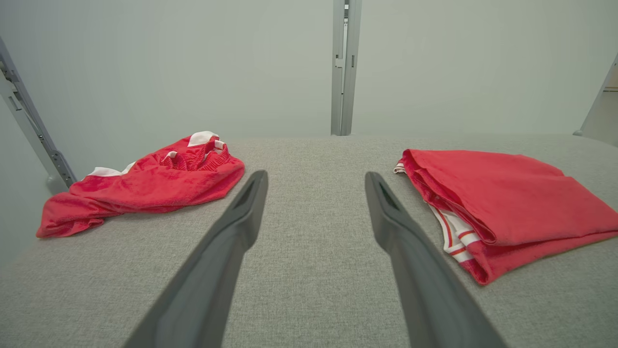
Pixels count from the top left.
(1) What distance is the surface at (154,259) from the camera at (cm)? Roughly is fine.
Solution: 24 centimeters
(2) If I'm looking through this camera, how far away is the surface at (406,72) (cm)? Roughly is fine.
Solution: 75 centimeters
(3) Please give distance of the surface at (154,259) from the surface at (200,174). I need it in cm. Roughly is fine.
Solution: 11 centimeters
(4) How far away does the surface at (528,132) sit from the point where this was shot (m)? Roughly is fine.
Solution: 0.88 meters
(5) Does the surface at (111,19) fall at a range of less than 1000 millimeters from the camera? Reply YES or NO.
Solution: YES
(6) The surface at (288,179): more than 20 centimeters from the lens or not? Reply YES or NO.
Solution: YES
